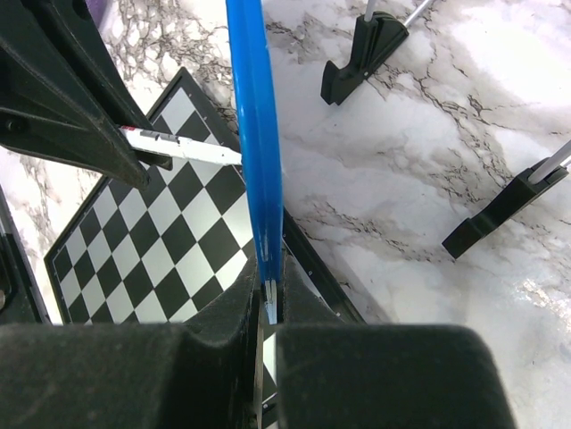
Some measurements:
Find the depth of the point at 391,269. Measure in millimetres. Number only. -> 248
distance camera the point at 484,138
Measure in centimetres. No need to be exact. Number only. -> 23
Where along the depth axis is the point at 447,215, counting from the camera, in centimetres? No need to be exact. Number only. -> 23
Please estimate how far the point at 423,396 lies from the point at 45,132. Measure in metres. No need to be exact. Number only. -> 0.21
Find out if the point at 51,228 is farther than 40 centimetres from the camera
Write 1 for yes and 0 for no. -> 1
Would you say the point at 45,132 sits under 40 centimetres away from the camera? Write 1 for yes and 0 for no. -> 1
